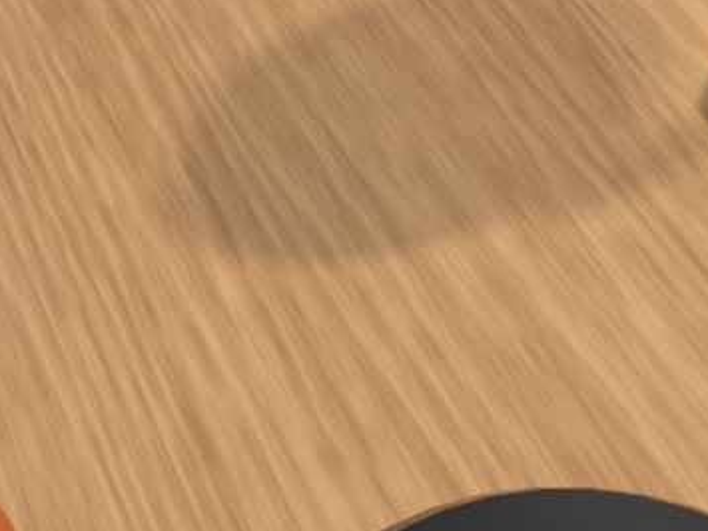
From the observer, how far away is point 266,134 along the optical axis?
1.523ft

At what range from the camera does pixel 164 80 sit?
1.578 feet

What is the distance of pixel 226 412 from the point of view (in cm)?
39.7

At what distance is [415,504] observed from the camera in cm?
37.9

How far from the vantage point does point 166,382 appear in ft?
1.324
